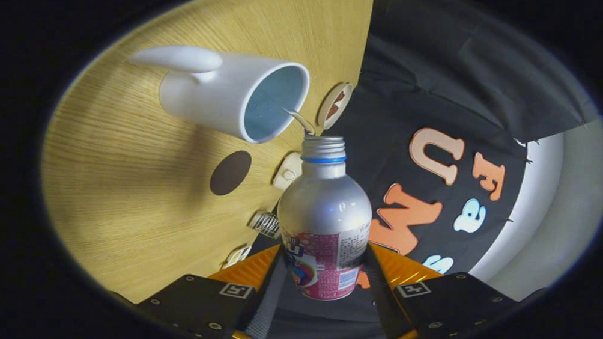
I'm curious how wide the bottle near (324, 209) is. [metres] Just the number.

0.058

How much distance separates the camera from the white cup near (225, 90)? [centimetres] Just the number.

9.4

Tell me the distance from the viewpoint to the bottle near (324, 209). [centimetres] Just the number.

10.5

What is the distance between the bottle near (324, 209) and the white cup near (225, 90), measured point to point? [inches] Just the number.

3.9

